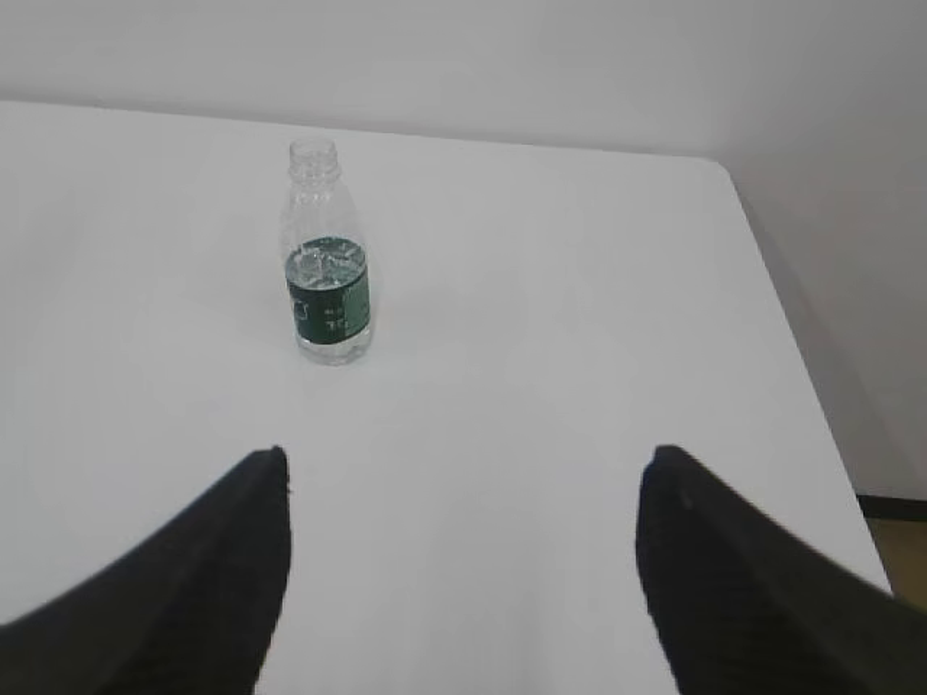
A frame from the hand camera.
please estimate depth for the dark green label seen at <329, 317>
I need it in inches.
20 inches
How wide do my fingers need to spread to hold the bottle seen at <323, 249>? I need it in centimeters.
5 centimeters
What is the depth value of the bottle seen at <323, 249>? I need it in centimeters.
47 centimeters
